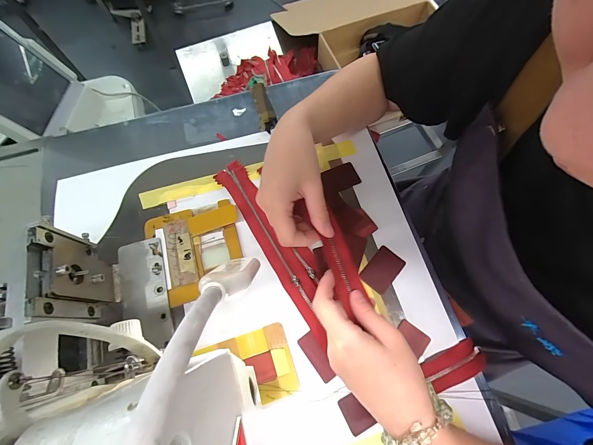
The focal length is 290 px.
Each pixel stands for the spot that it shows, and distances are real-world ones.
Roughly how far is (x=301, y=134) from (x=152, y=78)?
159.5cm

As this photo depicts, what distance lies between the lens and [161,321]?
31.6 cm

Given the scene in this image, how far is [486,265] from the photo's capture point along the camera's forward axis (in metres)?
0.281

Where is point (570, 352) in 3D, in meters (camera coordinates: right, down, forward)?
(0.224, 0.106, 0.233)

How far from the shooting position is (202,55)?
31.87 inches

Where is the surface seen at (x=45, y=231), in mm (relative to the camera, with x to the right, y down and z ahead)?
(-224, 8, 255)

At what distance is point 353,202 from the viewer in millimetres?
375

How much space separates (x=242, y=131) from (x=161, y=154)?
117 millimetres

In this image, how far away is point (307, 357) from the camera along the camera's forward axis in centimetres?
31.0

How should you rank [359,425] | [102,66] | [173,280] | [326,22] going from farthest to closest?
[102,66]
[326,22]
[173,280]
[359,425]

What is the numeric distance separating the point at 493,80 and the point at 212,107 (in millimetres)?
353

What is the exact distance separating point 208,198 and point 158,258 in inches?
3.77

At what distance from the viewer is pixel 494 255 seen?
0.257 m

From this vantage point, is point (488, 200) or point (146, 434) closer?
point (146, 434)

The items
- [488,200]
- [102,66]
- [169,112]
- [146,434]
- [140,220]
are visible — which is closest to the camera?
[146,434]

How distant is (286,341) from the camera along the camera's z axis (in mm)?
312

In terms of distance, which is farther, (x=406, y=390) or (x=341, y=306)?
(x=341, y=306)

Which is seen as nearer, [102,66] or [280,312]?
[280,312]

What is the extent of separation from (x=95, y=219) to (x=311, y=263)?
0.921 ft

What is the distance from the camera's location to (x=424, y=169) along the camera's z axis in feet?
3.655

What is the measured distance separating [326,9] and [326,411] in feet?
3.804

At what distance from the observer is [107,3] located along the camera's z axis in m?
1.682

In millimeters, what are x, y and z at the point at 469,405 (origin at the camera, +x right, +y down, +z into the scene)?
(178, 188, 294)
